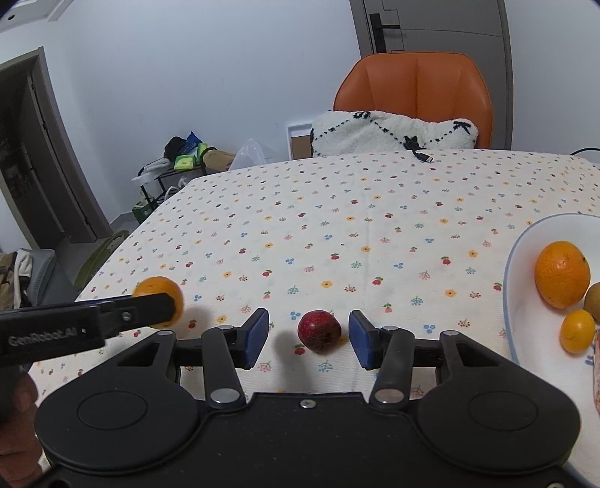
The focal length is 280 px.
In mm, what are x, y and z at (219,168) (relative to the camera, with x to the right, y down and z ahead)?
(-549, -484, 1617)

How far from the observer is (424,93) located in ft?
2.235

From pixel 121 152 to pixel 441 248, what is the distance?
249.2cm

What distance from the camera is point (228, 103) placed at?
153.0cm

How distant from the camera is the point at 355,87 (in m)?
0.742

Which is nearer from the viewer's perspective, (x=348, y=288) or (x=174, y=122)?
(x=348, y=288)

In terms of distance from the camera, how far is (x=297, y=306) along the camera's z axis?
192 millimetres

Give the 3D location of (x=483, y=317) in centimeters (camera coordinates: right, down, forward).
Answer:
(11.1, 4.4, 14.8)

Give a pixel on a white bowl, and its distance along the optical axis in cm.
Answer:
(518, 270), 12.9 cm

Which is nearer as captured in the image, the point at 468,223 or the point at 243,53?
the point at 468,223

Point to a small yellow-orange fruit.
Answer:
(578, 331)

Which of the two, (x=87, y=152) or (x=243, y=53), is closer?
(x=243, y=53)

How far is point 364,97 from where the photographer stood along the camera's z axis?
2.447ft

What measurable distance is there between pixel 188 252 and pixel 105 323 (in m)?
0.184

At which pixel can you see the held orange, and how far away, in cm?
(156, 286), 16.8 cm

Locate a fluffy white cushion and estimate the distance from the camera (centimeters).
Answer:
[394,131], 66.7 centimeters

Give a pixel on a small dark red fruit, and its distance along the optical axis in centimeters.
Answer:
(320, 330), 15.1 centimeters

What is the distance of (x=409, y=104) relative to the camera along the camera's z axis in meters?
0.722

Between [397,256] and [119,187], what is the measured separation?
105.46 inches

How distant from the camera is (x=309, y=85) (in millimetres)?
1394

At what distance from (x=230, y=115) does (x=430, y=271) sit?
172.5cm

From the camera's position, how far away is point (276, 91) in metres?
1.445

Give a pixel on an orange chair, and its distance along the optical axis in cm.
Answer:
(413, 98), 71.0 cm
